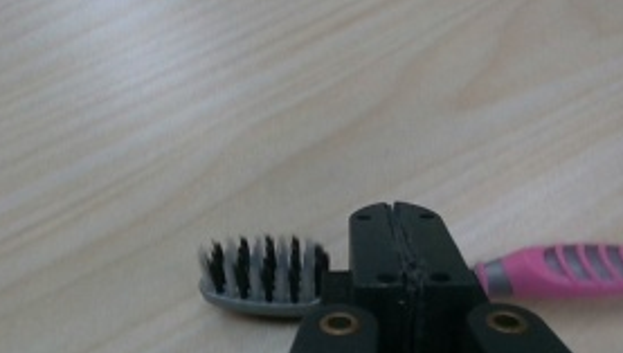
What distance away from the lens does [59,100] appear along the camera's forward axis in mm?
167

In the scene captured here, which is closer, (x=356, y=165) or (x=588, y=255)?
(x=588, y=255)

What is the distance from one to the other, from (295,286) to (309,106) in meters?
0.07

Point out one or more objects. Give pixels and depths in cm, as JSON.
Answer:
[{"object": "pink toothbrush", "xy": [597, 270], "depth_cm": 8.8}]

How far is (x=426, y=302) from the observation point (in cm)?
7.1

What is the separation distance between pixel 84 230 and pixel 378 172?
8.3 cm

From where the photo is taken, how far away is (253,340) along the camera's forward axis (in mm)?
115

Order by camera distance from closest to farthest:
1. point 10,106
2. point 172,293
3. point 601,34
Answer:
point 172,293, point 601,34, point 10,106

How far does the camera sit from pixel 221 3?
18.2cm

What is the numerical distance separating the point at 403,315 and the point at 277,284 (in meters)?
0.04

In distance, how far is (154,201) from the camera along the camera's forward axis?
0.462 feet

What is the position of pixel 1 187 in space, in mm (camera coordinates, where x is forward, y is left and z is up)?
(151, 91, -4)

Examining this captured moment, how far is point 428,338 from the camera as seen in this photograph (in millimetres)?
72

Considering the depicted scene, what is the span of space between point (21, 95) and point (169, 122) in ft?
0.18

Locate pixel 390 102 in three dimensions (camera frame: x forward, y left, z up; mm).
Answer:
(147, -24, 22)

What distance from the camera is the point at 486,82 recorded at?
14.6 cm

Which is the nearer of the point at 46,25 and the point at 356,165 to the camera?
the point at 356,165

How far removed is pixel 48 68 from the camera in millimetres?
176
